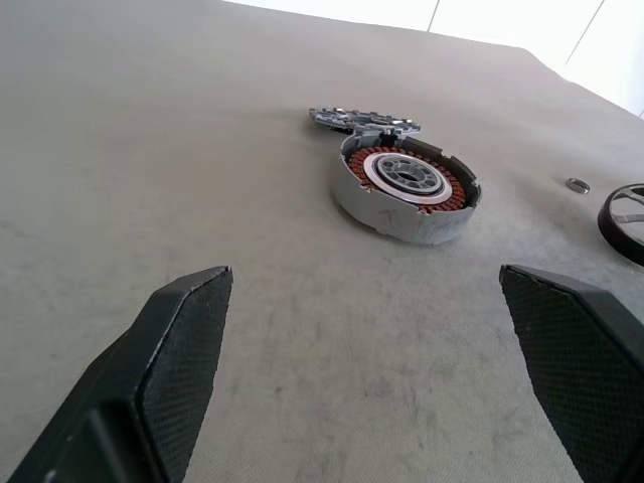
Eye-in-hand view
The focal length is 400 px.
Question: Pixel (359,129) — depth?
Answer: 281 millimeters.

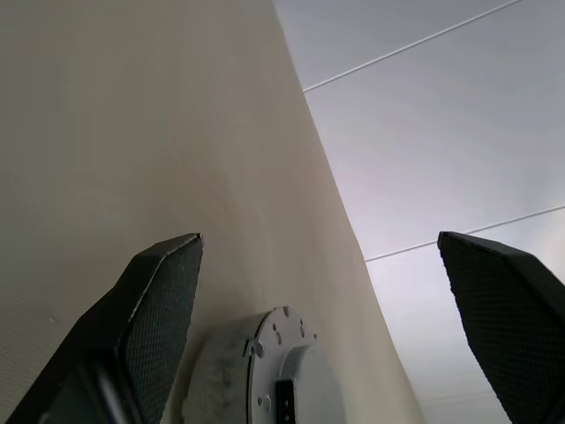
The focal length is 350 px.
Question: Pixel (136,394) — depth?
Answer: 61 millimeters.

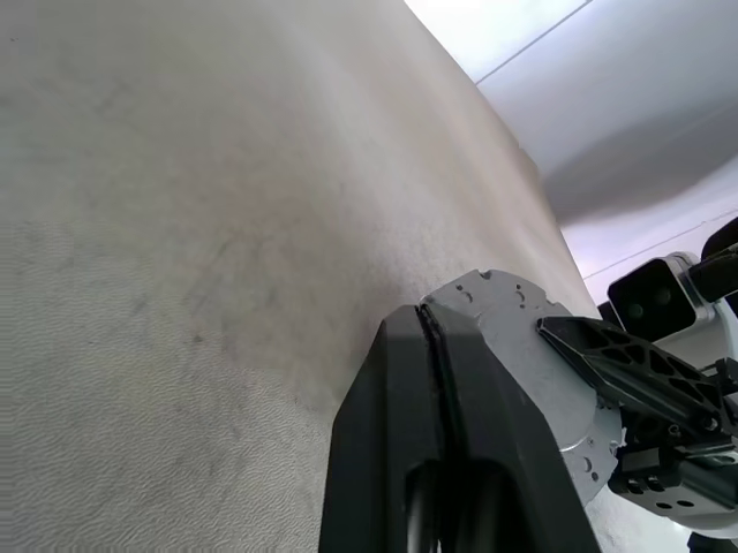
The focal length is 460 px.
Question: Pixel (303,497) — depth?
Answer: 118 millimeters.

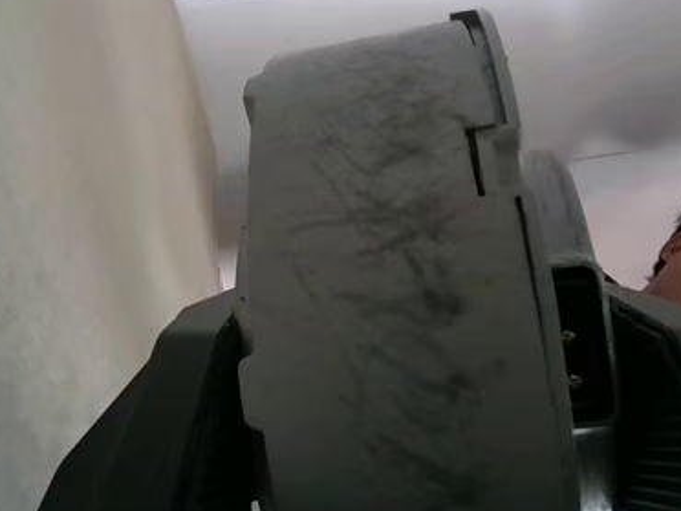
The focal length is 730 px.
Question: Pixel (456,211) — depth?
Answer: 77 millimeters.

